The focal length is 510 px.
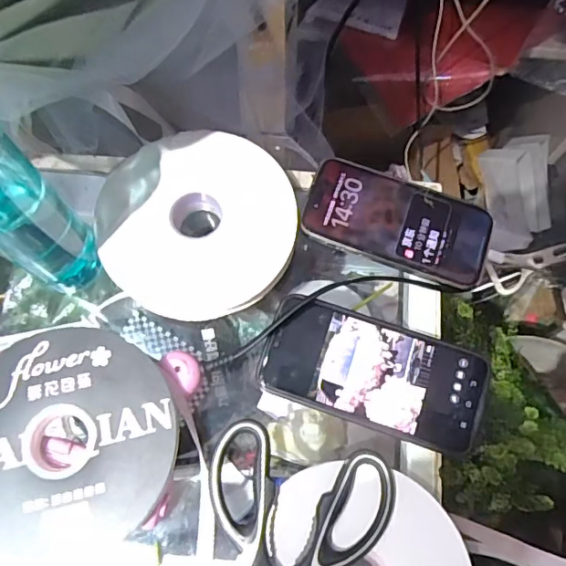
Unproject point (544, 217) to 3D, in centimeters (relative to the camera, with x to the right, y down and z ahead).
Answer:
(51.4, -12.8, 100.1)

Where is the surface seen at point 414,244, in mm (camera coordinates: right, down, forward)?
(103, -31, 401)

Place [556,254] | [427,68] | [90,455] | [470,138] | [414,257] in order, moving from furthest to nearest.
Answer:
[470,138]
[556,254]
[427,68]
[414,257]
[90,455]

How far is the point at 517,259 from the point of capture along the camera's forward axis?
1.01 meters

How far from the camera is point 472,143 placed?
109.4 cm

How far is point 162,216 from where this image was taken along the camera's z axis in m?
0.39

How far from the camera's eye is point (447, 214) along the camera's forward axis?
40.8 cm

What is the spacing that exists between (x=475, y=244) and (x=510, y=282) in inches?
27.43

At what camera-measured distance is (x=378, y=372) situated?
1.211 feet

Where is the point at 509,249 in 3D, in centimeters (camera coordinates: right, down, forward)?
(45.2, -6.6, 101.6)

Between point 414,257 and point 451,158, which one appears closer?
point 414,257

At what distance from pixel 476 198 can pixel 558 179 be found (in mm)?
176

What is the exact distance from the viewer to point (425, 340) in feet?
1.22

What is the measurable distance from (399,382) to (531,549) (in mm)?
125

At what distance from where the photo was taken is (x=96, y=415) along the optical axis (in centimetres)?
33.5

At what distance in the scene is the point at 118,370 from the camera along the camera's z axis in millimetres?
343

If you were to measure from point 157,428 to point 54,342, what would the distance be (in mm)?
95

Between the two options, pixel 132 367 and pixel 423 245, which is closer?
pixel 132 367

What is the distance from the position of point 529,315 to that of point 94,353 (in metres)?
1.08

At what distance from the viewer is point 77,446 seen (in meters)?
0.35

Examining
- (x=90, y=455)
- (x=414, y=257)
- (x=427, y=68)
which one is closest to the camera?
(x=90, y=455)

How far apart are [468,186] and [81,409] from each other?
97.3 centimetres

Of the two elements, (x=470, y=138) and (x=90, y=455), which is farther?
(x=470, y=138)
